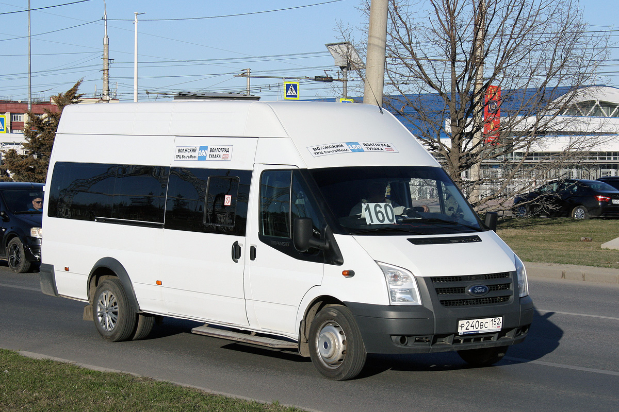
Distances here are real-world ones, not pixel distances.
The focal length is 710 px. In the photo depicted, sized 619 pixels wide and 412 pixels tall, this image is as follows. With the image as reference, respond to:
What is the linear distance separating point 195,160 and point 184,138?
360 mm

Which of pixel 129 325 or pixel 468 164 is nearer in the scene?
pixel 129 325

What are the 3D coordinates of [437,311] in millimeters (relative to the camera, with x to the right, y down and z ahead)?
(1043, 866, 5816)

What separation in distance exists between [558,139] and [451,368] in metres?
20.4

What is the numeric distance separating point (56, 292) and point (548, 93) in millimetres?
15289

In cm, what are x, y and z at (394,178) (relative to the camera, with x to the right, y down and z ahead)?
(82, -26, 685)

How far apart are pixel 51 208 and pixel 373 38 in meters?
7.99

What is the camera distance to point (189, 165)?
24.8 feet

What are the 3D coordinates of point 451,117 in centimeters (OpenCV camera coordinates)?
(400, -249, 2005)

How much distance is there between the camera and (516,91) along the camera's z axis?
63.6 ft

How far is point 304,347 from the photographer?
21.3ft

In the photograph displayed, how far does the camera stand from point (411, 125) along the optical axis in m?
20.4

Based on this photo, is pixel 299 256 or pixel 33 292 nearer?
pixel 299 256

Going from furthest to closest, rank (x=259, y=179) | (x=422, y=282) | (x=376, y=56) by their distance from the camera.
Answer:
1. (x=376, y=56)
2. (x=259, y=179)
3. (x=422, y=282)

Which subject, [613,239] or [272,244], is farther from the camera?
[613,239]

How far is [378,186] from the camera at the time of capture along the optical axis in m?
6.69

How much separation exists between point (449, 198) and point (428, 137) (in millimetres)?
13746

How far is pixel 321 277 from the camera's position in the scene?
246 inches

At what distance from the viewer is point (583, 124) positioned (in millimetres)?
20719

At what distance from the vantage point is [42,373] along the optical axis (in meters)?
6.14

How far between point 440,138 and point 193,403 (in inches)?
702

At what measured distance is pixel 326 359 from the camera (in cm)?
628

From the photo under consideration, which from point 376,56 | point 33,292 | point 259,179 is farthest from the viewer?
point 376,56
